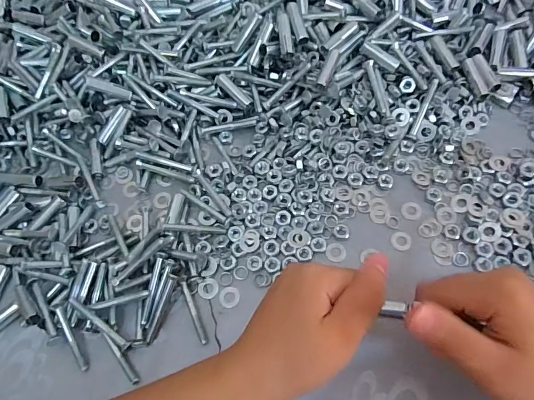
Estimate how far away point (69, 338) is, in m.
0.29
